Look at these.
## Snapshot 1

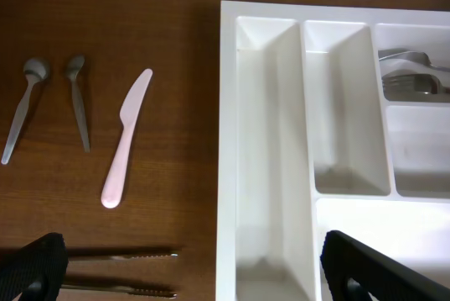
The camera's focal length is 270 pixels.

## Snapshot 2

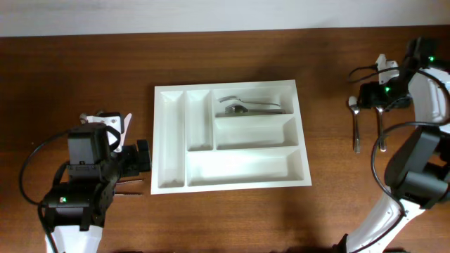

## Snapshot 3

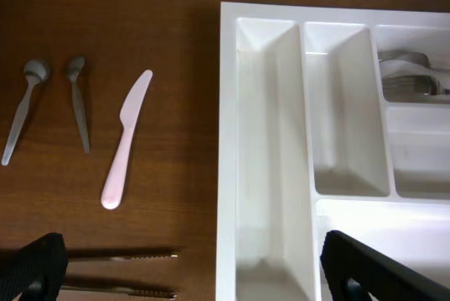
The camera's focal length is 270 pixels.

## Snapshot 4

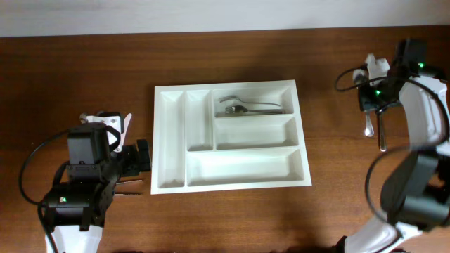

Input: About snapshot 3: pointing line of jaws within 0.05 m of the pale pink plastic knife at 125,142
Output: no
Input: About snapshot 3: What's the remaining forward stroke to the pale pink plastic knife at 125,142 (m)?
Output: About 0.218 m along the axis.
